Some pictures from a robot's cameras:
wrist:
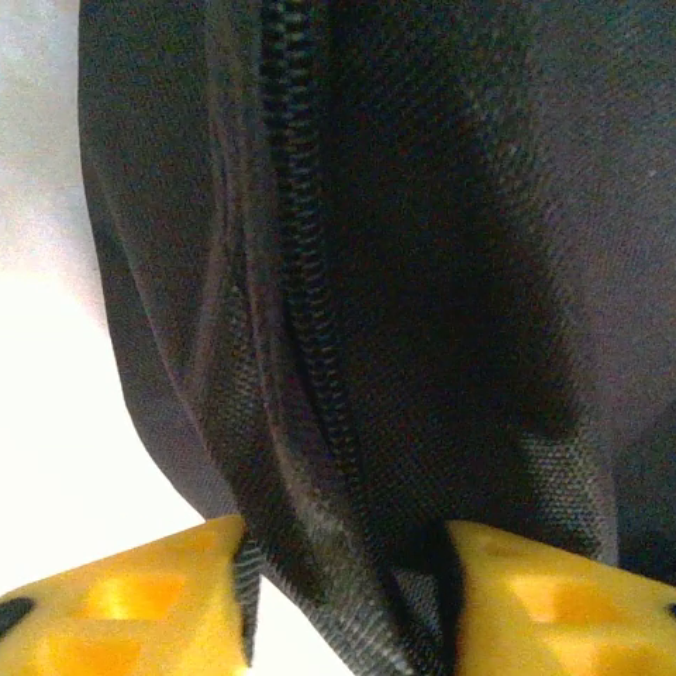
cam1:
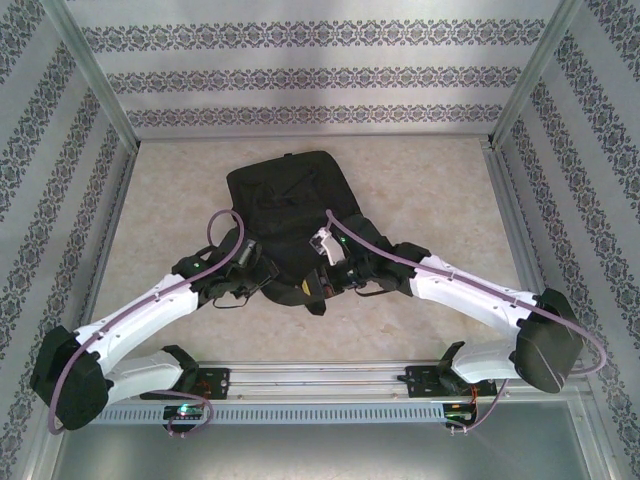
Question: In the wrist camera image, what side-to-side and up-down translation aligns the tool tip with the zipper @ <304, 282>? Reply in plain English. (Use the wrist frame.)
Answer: Just 0.5 cm left and 4.9 cm up.

